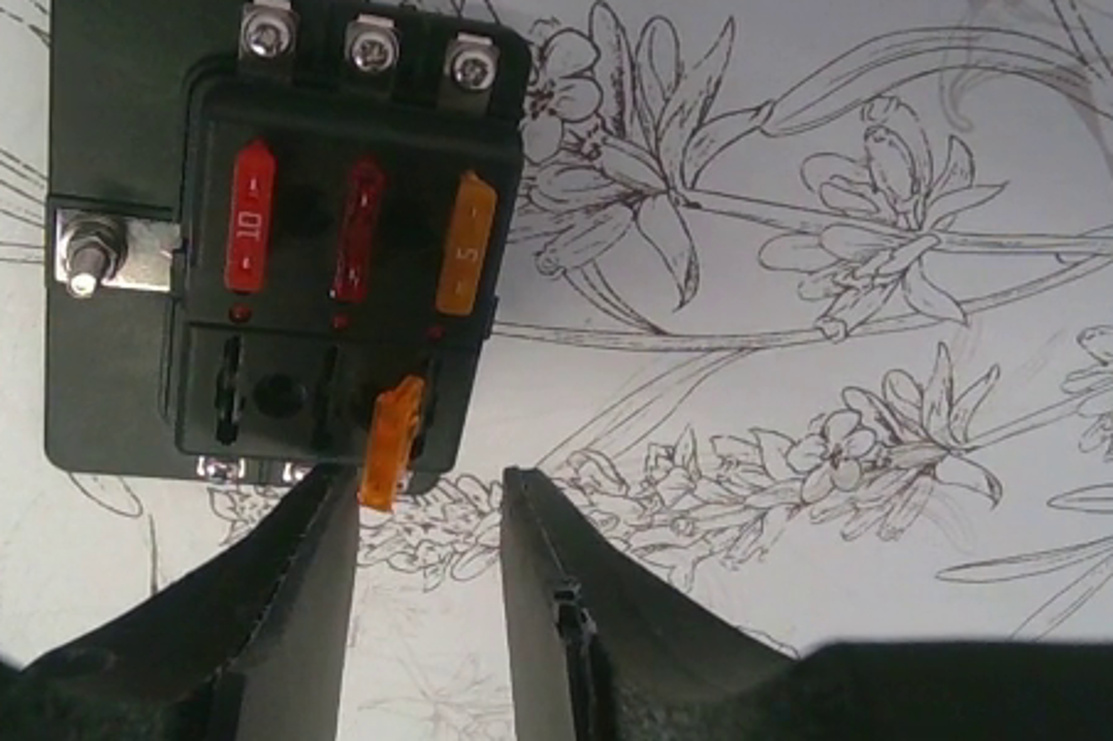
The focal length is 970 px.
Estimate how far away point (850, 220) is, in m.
0.176
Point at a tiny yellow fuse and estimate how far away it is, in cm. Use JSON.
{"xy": [476, 195], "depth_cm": 13.3}
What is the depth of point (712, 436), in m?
0.193
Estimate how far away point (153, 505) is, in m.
0.180
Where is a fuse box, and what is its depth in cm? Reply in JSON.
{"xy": [284, 168], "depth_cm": 13.2}
